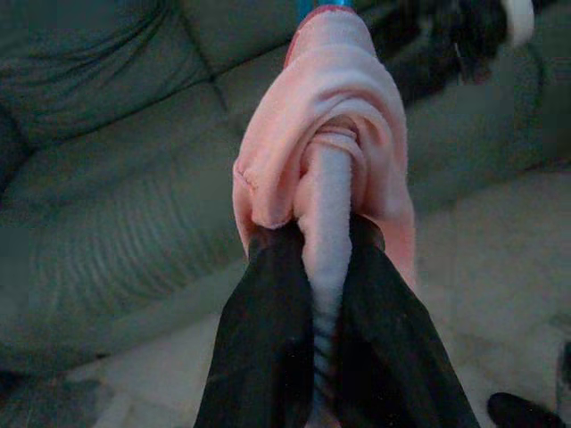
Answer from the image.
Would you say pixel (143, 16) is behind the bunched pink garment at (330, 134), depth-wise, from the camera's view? yep
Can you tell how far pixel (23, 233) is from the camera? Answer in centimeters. About 63.3 centimeters from the camera.
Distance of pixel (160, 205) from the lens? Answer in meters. About 0.594 meters from the camera.
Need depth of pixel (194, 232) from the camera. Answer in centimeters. I'd say 59.0 centimeters.
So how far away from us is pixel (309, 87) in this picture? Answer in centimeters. It's 7.0 centimeters away.
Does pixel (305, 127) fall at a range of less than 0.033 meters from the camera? nope
